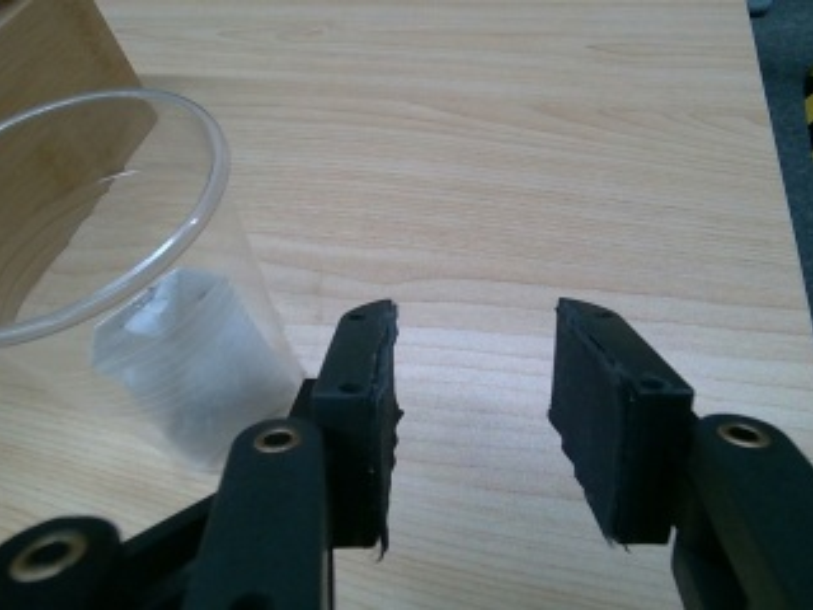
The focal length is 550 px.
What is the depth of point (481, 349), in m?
0.188
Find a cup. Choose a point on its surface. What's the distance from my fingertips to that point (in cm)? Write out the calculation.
Where the fingertips would meet: at (472, 336), depth ≈ 11.2 cm
Cup: at (74, 273), depth ≈ 14.7 cm
Ahead = object depth − fingertip depth = 14.7 − 11.2 = 3.5 cm
Right of the fingertips ≈ -10.4 cm
Down from the fingertips ≈ -1.5 cm
Total distance = √(ahead² + right² + down²) = √(3.5² + (-10.4)² + (-1.5)²) = 11.1 cm
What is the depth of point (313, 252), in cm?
22.1
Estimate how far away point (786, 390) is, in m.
0.170
